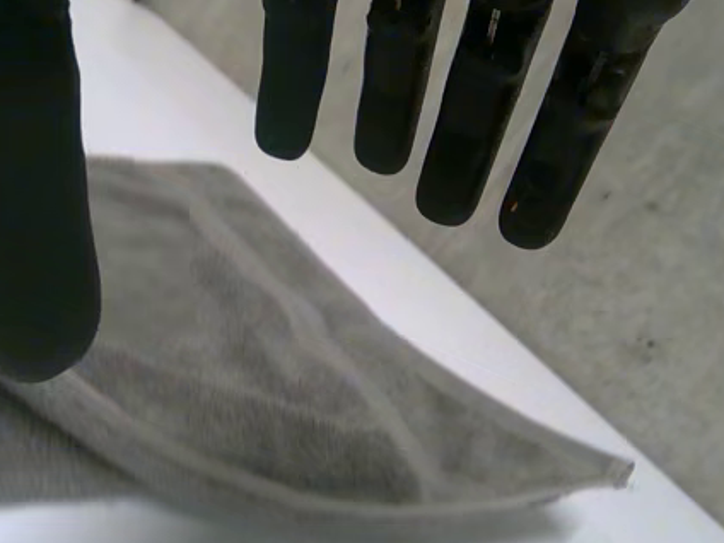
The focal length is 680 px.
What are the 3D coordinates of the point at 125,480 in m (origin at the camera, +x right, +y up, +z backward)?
(-0.095, -0.084, -0.259)

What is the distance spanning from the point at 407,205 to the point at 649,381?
288mm

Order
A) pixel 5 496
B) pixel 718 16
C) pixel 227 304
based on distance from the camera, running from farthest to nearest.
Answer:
pixel 718 16, pixel 227 304, pixel 5 496

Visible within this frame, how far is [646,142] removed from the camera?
0.604m

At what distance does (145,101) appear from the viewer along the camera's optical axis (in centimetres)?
62.7

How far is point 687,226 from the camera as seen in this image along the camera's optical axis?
23.24 inches

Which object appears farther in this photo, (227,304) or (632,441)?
(632,441)

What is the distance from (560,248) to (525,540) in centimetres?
32.0

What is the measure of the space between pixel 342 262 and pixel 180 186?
15.1 centimetres

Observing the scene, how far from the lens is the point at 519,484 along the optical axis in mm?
405

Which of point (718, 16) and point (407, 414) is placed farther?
point (718, 16)

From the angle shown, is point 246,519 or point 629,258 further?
point 629,258

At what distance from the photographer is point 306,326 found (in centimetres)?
42.7

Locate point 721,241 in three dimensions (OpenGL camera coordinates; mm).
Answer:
(290, 23, -577)

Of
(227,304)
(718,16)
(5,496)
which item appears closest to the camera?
(5,496)

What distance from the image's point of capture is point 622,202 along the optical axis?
0.616 metres

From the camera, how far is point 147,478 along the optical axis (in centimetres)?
26.6

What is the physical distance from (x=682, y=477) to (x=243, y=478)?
456 mm

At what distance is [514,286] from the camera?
67.0cm

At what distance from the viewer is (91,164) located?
451 mm

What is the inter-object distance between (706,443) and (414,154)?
37.9cm

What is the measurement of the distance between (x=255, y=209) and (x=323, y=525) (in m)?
0.302

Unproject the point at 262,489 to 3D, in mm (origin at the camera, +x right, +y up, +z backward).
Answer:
(-44, -97, -293)
